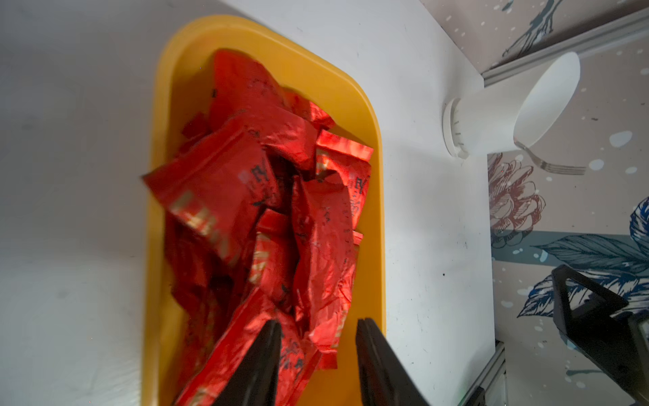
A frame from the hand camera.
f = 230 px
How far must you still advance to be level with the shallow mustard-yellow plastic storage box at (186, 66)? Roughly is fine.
around 7 cm
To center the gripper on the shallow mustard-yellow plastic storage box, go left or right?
left
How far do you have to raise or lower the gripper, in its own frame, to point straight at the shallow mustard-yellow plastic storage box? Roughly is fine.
up by 9 cm
